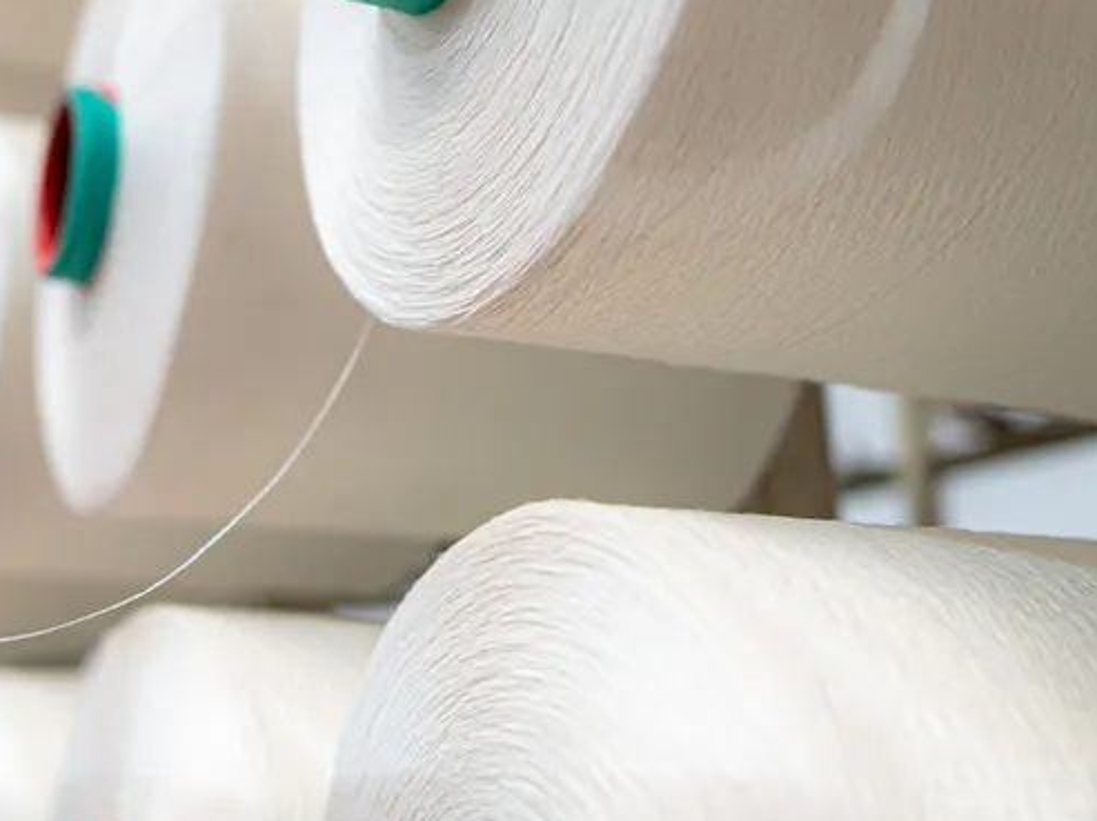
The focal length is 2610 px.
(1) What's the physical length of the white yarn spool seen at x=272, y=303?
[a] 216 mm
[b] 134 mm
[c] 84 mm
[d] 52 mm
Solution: a
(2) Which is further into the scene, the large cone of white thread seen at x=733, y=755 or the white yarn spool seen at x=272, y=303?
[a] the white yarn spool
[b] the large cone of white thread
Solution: a
